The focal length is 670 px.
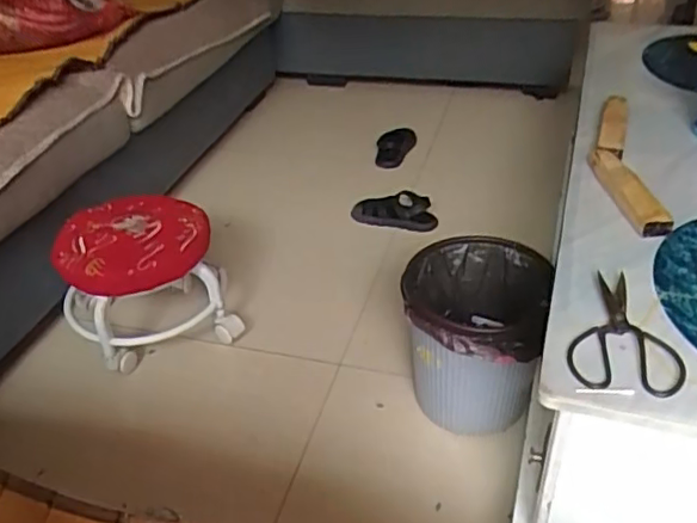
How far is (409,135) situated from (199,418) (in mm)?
1136

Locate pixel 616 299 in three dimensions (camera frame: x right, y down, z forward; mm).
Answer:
(320, 45, 796)

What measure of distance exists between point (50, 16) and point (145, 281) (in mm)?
711

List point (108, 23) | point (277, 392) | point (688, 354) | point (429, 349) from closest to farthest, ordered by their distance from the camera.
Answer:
point (688, 354)
point (429, 349)
point (277, 392)
point (108, 23)

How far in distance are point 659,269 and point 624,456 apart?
0.262 metres

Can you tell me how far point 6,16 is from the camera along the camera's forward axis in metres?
1.497

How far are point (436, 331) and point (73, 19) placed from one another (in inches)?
43.36

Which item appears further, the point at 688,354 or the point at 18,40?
the point at 18,40

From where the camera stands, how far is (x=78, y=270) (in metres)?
1.202

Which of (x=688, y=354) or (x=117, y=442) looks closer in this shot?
(x=688, y=354)

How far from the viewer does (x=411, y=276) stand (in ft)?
3.635

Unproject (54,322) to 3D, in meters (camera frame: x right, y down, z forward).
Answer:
(-0.604, 0.126, 1.370)

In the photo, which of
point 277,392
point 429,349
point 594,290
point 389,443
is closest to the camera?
point 594,290

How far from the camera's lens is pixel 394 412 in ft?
3.906

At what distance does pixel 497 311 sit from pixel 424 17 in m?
1.199

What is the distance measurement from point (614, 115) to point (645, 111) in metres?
0.071

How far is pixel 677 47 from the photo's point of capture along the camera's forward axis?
147.8cm

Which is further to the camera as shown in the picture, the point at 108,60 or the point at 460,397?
the point at 108,60

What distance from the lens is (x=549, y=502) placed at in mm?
821

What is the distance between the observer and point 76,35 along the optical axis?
150.6 centimetres

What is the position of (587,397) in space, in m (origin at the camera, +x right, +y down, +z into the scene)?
(0.246, 0.139, 0.686)

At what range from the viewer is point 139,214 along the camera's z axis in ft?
4.396

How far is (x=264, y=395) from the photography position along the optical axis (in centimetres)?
127.7
